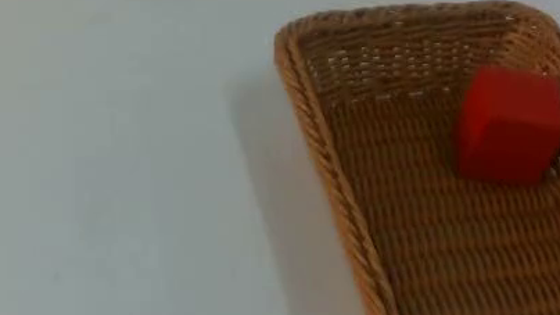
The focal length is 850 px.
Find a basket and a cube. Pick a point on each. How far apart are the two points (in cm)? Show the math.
Basket: pixel (338, 204), depth ≈ 48.0 cm
Cube: pixel (508, 124), depth ≈ 51.9 cm
Offset across the image ≈ 12.1 cm
Depth offset = 51.9 - 48.0 = 3.9 cm
Straight-line distance = sqrt(offset across the image^2 + depth offset^2) = sqrt(12.1^2 + 3.9^2) = 12.7 cm
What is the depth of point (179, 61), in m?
0.672
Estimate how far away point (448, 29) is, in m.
0.597
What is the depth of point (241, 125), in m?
0.618
